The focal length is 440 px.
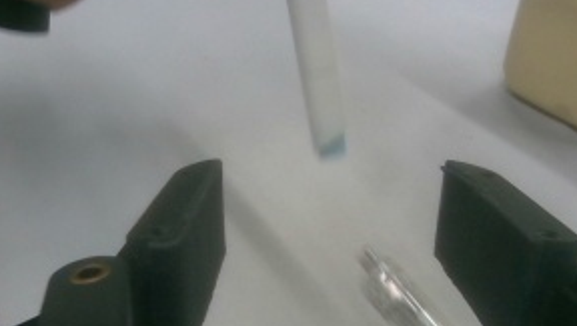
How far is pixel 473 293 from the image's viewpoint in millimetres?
87

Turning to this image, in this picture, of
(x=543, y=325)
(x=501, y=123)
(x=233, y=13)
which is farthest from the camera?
(x=233, y=13)

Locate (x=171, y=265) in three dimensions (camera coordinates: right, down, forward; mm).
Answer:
(-18, 16, 68)

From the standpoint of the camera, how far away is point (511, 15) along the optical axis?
0.327m

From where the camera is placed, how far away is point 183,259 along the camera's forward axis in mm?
70

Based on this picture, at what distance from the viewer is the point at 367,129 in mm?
260

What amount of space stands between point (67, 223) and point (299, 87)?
163 millimetres

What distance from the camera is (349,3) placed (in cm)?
36.4

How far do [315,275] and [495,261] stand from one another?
5.00 inches

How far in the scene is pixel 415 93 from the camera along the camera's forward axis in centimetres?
27.8

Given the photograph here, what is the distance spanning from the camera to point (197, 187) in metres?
0.087

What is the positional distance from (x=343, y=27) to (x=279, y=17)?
5.7 cm

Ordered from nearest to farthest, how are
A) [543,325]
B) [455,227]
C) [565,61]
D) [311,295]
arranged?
[543,325] < [455,227] < [311,295] < [565,61]

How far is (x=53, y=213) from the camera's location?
0.241 metres

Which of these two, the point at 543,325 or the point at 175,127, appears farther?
the point at 175,127

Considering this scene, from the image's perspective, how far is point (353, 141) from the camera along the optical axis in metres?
0.254

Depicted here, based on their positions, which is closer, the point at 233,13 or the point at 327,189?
the point at 327,189

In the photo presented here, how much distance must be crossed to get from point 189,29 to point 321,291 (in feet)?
0.840

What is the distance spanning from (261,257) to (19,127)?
204mm

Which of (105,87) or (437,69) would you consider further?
(105,87)

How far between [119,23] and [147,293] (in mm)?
364

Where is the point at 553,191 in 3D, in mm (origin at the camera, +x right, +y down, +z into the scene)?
(133, 14, 216)

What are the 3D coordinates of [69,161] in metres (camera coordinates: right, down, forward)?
(-0.135, -0.001, 0.268)
